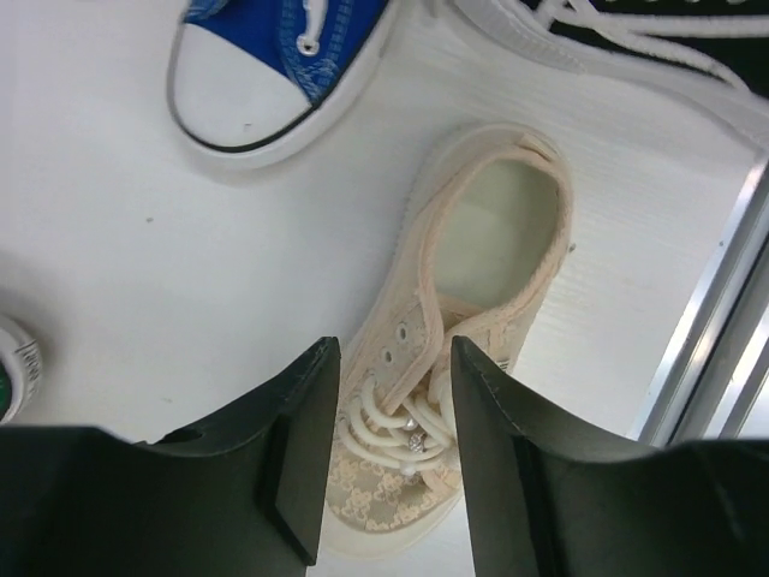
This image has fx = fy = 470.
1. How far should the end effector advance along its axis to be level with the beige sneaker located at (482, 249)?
10 cm along the approach axis.
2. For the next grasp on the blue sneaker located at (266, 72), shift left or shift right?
Left, I think.
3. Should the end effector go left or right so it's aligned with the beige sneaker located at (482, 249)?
Right, I think.
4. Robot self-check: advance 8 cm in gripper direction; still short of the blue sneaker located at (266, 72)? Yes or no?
yes
